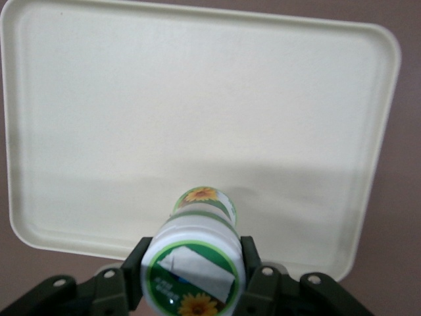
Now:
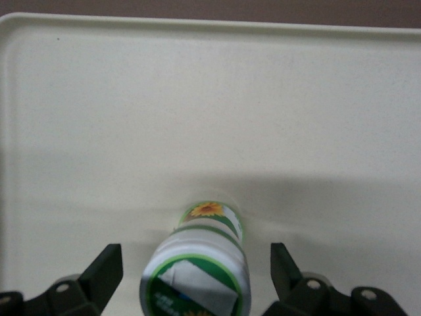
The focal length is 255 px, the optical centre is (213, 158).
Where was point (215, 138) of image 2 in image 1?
[182, 96]
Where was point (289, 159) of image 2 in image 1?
[237, 114]
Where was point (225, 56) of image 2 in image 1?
[191, 34]
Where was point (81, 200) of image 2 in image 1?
[80, 142]
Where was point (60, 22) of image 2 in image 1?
[63, 0]
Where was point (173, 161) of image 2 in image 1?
[151, 113]
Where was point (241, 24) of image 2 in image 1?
[203, 9]
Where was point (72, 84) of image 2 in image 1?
[73, 50]
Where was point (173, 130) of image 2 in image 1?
[151, 89]
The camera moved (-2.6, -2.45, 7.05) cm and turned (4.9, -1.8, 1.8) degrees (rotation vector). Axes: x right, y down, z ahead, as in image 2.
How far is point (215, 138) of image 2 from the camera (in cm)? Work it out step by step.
Same point in image 1: (182, 96)
Lens distortion: small
Without the rotation = (182, 96) rotated by (-4.9, 1.8, -1.8) degrees = (189, 120)
Shift in x = 189 - 215 = -26 px
Pixels from centre = 189 - 213 = -24 px
Depth = (focal length * move right - pixels from centre * move ahead) / shift = (255 * (-2.6) - (-24) * 7.05) / (-26) = (-663 - (-169.2)) / (-26) = -493.8 / (-26) = 19.0 cm
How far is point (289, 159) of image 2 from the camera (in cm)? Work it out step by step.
Same point in image 1: (237, 114)
Lens distortion: small
Without the rotation = (237, 114) rotated by (-4.9, 1.8, -1.8) degrees = (244, 135)
Shift in x = 244 - 289 = -45 px
Pixels from centre = 244 - 213 = 31 px
Depth = (focal length * move right - pixels from centre * move ahead) / shift = (255 * (-2.6) - 31 * 7.05) / (-45) = (-663 - 218.55) / (-45) = -881.55 / (-45) = 19.6 cm
